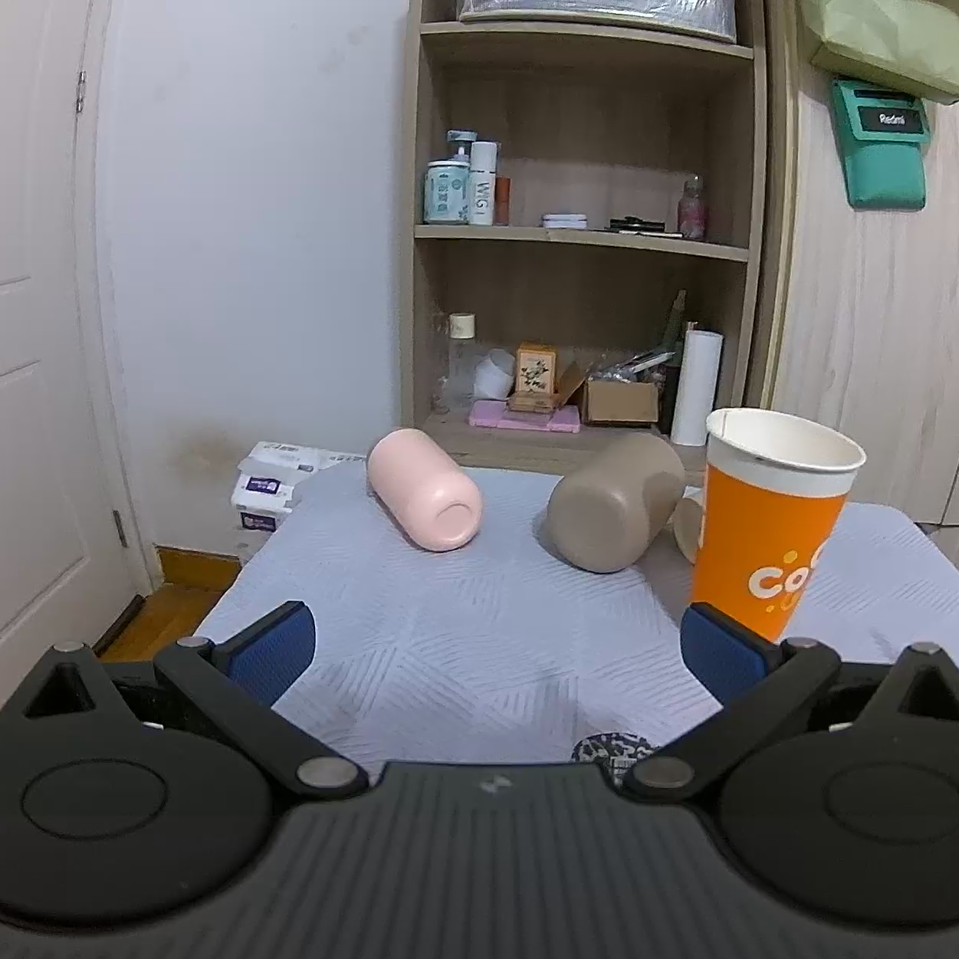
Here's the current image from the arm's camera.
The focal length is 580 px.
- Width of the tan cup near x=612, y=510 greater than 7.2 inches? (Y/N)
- N
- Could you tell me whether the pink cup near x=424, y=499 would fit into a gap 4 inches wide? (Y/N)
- Y
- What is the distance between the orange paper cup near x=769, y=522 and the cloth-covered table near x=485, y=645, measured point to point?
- around 6.7 inches
